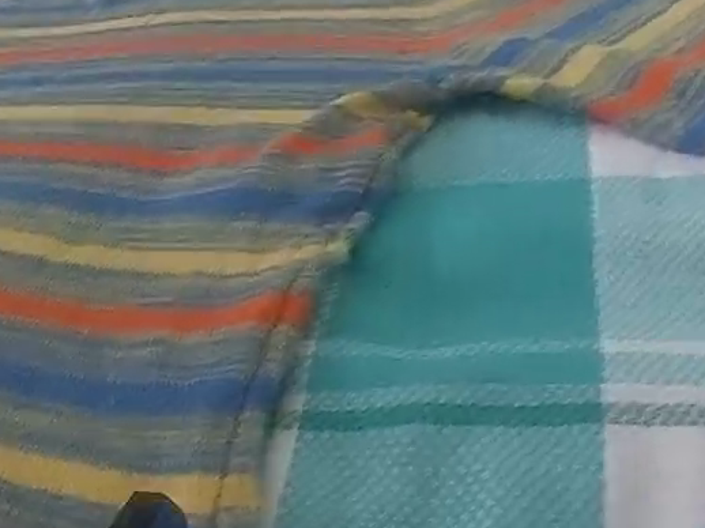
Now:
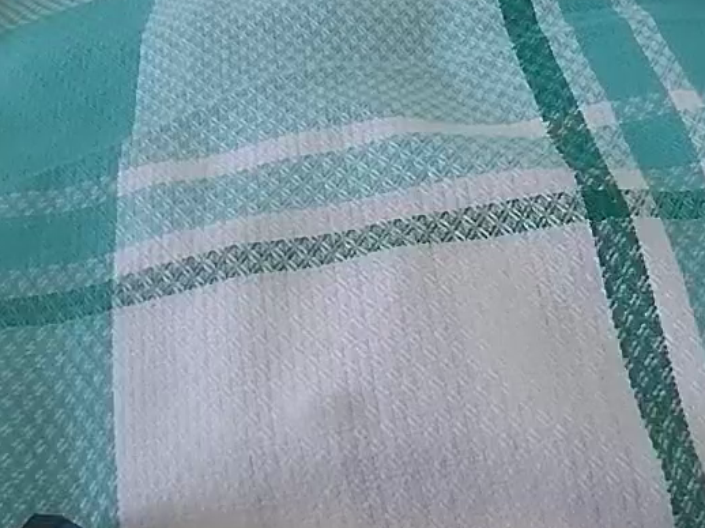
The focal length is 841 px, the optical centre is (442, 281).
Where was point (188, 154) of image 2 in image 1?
[651, 338]
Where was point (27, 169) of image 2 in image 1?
[521, 330]
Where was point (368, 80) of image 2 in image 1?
out of view
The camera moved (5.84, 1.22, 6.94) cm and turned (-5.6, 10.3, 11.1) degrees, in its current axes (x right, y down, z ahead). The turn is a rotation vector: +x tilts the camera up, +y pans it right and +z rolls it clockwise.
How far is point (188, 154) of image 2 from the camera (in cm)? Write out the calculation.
Match in image 1: (651, 338)
Lens distortion: too large to triangulate
Depth by eye ≈ 13.8 cm
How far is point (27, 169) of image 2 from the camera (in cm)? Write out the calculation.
Match in image 1: (521, 330)
Lens distortion: too large to triangulate
Depth by eye ≈ 14.0 cm
